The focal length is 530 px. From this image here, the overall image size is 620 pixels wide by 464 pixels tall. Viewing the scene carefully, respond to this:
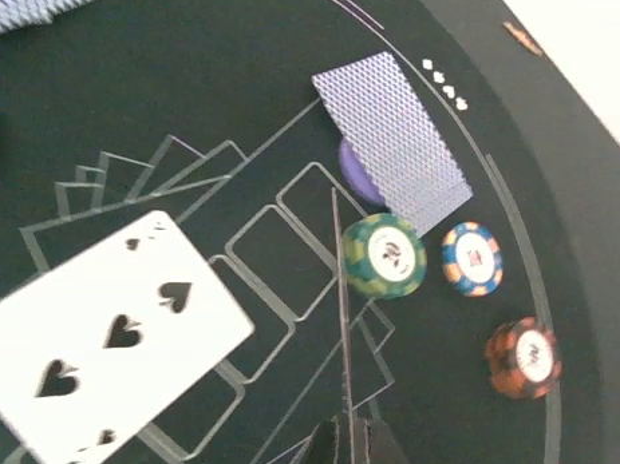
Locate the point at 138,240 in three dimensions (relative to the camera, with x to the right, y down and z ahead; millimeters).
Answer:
(-65, 3, 203)

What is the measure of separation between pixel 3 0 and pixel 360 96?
0.525 ft

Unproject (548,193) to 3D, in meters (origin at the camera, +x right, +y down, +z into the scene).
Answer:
(0.160, -0.026, 0.346)

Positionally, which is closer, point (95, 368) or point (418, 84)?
point (95, 368)

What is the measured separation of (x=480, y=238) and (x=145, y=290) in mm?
177

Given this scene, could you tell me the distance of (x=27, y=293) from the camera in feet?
0.589

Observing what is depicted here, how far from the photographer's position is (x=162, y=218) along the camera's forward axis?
21.1 cm

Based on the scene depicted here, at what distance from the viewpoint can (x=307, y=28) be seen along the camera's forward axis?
0.933 feet

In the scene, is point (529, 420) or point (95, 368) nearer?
point (95, 368)

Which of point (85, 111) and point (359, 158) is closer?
point (85, 111)

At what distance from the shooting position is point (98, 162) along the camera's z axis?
20.7 cm

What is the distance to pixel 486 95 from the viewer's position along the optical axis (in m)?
0.345

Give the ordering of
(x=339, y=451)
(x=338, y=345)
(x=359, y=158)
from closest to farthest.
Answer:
(x=339, y=451) < (x=338, y=345) < (x=359, y=158)

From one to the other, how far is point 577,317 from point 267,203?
217 millimetres

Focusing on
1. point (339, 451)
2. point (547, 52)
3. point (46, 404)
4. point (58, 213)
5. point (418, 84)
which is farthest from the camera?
point (547, 52)

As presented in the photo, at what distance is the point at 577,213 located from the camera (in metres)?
0.357

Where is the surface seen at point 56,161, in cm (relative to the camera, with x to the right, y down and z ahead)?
(-9.3, -2.6, 20.0)

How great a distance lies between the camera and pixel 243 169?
0.778ft

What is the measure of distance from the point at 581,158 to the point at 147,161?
31.4 centimetres

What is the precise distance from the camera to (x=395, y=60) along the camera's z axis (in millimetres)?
312

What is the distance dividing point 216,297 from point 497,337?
15.2cm

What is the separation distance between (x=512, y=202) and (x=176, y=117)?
0.682ft

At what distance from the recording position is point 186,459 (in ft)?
0.609
